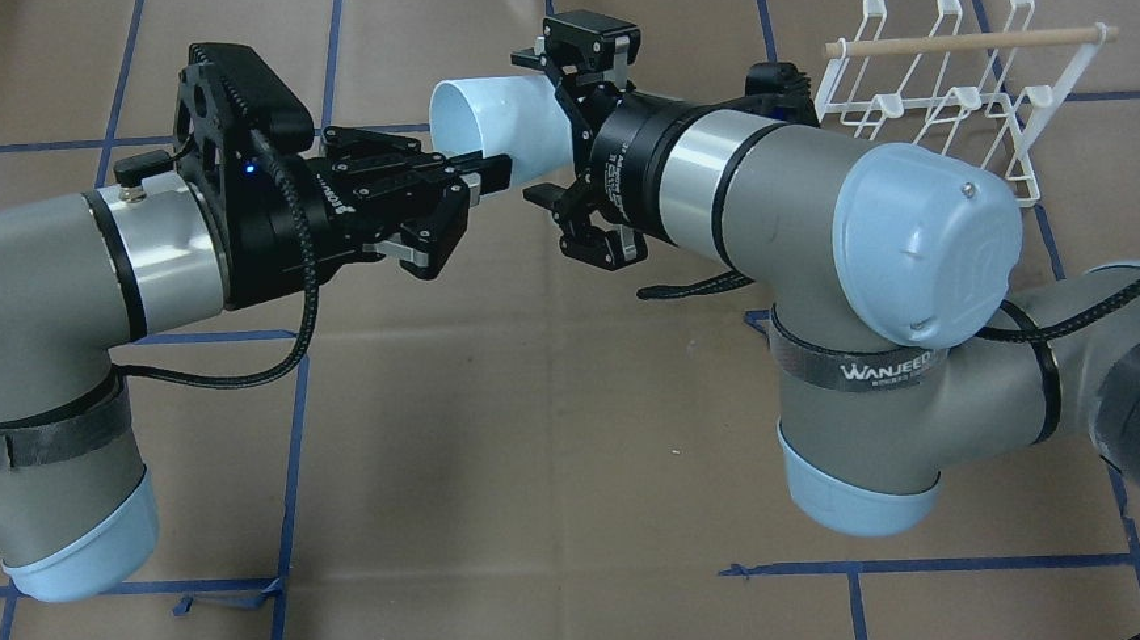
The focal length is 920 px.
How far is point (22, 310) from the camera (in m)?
0.399
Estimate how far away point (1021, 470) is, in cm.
80.2
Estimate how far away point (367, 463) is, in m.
0.837
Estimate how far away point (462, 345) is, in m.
0.877
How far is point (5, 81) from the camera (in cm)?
104.8
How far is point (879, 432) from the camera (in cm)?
41.7
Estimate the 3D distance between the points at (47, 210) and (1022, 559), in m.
0.765
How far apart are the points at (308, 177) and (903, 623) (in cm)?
60.0
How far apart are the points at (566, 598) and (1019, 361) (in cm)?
45.6
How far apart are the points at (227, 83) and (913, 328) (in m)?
0.313
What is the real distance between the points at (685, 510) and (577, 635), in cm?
14.2
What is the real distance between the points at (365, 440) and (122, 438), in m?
0.395
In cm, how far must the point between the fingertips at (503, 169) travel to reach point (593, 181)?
8.1
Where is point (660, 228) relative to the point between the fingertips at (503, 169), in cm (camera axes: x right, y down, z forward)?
8.4, 4.7, -9.3
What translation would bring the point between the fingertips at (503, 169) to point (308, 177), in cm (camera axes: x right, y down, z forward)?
-9.5, 2.1, -9.5
